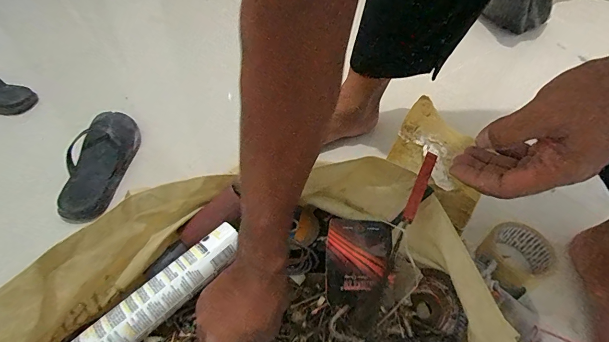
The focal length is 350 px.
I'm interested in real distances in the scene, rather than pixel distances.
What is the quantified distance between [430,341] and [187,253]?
0.301 metres

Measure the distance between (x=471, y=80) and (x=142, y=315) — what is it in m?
1.484

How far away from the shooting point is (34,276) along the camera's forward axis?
333mm

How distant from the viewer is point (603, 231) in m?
0.500

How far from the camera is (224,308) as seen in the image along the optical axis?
1.137ft

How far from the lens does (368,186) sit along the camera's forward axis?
1.582 feet

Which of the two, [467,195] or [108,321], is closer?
[108,321]

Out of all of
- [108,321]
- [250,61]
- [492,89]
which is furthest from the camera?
[492,89]

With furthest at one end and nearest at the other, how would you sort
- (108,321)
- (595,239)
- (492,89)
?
(492,89) → (595,239) → (108,321)

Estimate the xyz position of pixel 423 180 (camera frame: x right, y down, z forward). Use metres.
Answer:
(0.148, 0.012, 0.434)

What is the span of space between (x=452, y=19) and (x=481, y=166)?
0.985 ft

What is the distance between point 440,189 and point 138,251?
41.7 cm

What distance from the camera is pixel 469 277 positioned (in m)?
0.384

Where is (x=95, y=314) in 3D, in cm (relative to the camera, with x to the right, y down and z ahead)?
(-25.0, 17.2, 41.8)

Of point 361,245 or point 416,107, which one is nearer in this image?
point 361,245

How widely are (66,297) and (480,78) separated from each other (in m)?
1.546

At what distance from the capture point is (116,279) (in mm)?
431

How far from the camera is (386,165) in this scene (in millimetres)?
457

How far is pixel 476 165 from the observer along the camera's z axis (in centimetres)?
34.1

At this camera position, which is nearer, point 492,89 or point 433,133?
point 433,133

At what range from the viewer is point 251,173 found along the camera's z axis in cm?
34.4

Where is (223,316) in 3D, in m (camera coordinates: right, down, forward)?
(-0.080, 0.143, 0.343)

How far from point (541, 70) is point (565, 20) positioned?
19.1 cm
